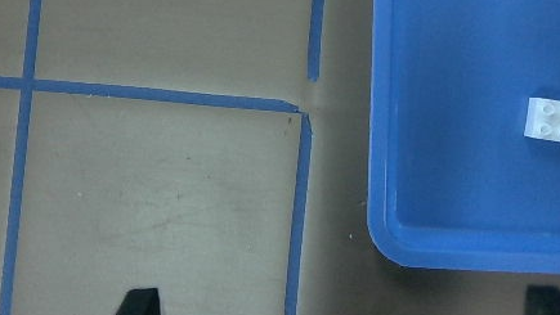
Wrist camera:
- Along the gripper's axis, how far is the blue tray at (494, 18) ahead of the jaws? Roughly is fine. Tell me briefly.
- Approximately 35 cm.
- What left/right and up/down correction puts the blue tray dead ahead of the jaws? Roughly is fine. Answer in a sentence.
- Shift it 15 cm right and 7 cm up.
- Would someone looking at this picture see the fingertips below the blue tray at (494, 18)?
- Yes.
